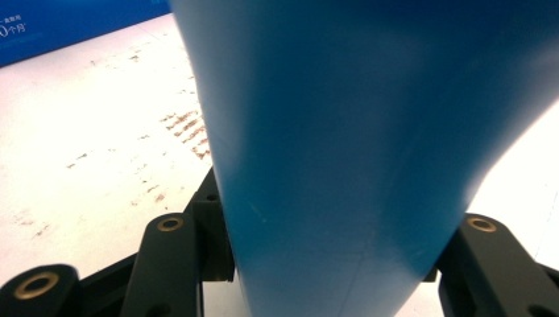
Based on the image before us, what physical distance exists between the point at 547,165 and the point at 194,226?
0.264m

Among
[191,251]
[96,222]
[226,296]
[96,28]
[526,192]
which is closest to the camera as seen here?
[191,251]

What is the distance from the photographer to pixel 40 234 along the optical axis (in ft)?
0.557

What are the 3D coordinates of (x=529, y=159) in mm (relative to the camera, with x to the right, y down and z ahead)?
(192, 1, 218)

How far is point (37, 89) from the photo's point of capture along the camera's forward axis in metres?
0.267

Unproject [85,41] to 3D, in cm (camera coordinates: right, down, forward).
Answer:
(-22.5, -13.5, 33.0)

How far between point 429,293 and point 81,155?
0.809 ft

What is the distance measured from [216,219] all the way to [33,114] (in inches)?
10.21

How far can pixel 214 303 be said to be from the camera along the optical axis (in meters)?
0.146

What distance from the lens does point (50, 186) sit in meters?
0.193

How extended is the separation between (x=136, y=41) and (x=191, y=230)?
0.335 metres

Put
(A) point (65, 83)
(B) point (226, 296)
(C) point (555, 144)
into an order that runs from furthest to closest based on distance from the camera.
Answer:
(A) point (65, 83), (C) point (555, 144), (B) point (226, 296)

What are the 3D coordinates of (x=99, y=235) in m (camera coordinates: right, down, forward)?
(-0.107, 0.046, 0.170)

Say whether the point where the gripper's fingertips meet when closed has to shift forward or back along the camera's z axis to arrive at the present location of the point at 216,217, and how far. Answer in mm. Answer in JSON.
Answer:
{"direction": "back", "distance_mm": 34}

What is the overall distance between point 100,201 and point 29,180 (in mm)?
58

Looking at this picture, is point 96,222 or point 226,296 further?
point 96,222

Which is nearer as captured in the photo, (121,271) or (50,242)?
(121,271)

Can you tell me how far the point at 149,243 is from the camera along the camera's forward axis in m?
0.065

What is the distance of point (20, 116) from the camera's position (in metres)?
0.240

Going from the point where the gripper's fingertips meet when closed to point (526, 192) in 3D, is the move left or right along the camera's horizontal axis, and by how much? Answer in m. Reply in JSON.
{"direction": "right", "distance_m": 0.163}

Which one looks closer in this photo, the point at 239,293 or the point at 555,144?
the point at 239,293

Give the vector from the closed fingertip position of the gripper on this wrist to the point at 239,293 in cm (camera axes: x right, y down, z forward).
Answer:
(-3.0, 6.4, 3.7)

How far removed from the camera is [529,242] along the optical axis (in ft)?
0.564

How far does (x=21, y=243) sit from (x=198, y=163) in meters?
0.111

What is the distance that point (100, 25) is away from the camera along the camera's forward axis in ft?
1.099

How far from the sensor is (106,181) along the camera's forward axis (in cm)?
19.7

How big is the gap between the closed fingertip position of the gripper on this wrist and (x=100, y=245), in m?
0.132
